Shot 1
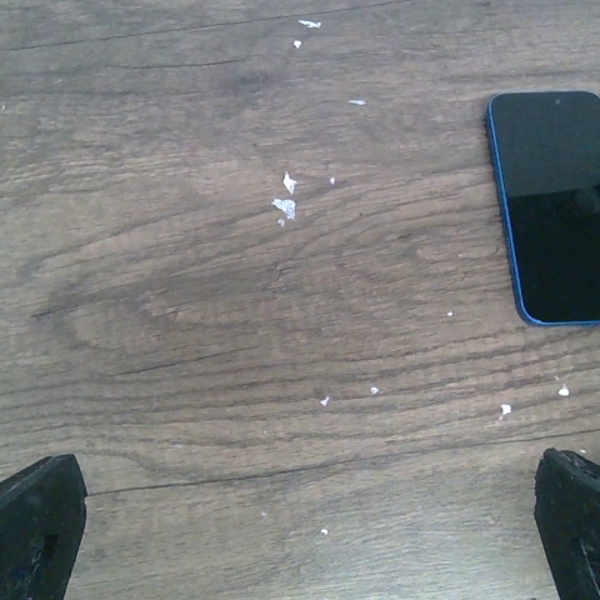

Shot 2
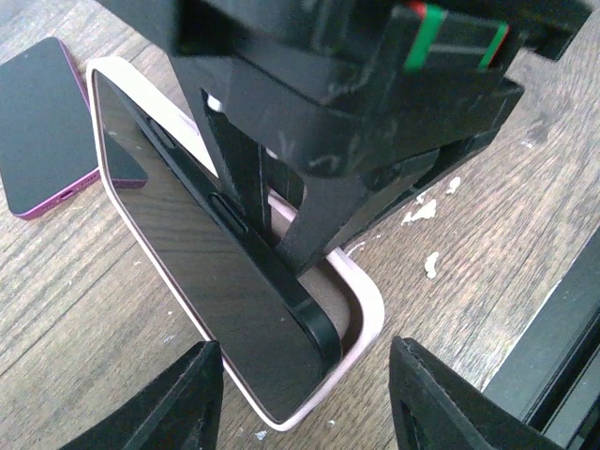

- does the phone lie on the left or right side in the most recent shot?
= left
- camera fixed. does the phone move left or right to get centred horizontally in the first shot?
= left
